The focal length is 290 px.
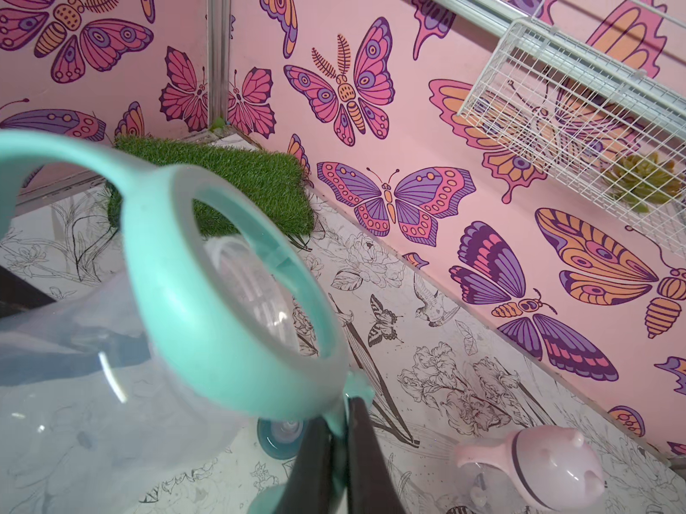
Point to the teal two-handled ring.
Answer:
(218, 312)

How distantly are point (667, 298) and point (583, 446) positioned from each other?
0.33m

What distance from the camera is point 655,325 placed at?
0.48m

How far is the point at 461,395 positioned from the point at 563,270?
0.27 metres

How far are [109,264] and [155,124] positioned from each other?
34.5 cm

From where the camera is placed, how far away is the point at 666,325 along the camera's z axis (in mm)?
471

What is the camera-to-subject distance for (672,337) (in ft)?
1.56

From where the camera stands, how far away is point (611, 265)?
46.8 cm

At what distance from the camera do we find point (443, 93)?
1.517 ft

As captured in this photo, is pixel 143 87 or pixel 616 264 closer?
pixel 616 264

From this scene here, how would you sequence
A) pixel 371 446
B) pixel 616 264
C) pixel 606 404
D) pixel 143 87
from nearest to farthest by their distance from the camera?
pixel 371 446 < pixel 616 264 < pixel 143 87 < pixel 606 404

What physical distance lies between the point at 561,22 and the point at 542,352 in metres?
0.54

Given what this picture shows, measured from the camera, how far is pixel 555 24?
0.36 m

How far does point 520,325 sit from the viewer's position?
60.1 cm

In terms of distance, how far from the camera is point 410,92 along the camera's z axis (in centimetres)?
48.6

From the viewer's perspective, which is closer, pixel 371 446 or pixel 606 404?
pixel 371 446

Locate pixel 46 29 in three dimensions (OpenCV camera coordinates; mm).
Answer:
(-419, -300, 393)

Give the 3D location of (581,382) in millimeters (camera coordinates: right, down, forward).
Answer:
(479, 236, 596)
